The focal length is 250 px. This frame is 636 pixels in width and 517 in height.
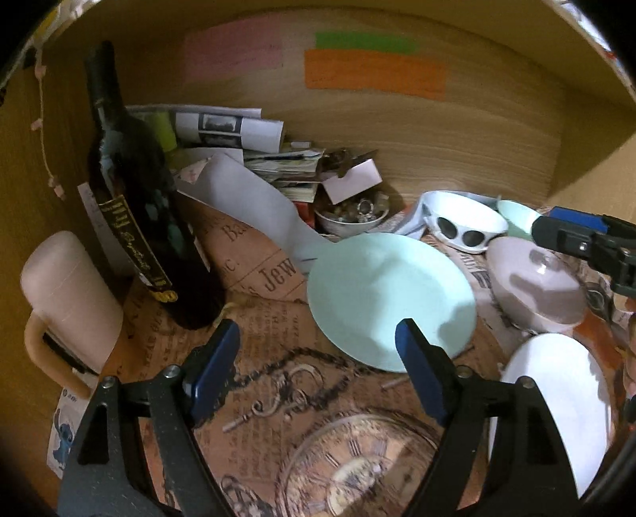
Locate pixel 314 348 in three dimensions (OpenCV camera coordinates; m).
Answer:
(-0.003, 0.083, 0.211)

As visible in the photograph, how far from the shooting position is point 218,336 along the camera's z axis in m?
0.092

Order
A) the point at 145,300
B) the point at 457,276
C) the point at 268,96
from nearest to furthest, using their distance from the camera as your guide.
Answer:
the point at 145,300 → the point at 457,276 → the point at 268,96

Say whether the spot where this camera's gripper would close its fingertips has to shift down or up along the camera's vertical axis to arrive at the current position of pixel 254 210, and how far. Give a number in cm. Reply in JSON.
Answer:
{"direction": "up", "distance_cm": 8.1}

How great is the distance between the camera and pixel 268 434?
147 millimetres

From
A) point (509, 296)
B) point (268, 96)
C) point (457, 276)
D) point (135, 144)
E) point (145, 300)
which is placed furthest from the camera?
point (268, 96)

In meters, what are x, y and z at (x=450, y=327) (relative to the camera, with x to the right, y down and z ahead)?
(0.135, 0.072, 0.214)

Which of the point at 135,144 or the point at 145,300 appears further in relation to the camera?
the point at 145,300

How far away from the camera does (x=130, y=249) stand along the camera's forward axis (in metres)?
0.157

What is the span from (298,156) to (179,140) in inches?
5.25

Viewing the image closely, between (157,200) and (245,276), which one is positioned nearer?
(157,200)

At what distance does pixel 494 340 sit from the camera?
19.5 cm

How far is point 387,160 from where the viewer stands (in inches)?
13.81

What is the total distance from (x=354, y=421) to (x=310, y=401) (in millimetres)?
39

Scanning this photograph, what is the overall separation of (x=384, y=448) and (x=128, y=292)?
0.987 feet

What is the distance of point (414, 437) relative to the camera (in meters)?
0.138

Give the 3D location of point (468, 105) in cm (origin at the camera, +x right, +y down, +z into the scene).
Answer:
(23.9, -23.9, 27.6)

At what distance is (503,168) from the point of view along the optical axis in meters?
0.336

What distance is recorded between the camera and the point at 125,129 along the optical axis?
0.123m

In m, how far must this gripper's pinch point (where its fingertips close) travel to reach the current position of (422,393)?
0.071

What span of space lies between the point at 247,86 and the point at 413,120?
0.248 meters

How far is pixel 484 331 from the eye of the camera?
20.6cm

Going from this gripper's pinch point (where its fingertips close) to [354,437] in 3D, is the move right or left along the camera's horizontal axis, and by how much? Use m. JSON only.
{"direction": "right", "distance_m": 0.028}

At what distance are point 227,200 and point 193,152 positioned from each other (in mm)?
64

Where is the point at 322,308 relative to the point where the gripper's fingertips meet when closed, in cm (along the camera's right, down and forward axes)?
(0.5, 1.5, 10.1)

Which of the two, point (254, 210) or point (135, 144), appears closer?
point (135, 144)

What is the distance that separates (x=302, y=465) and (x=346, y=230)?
264 millimetres
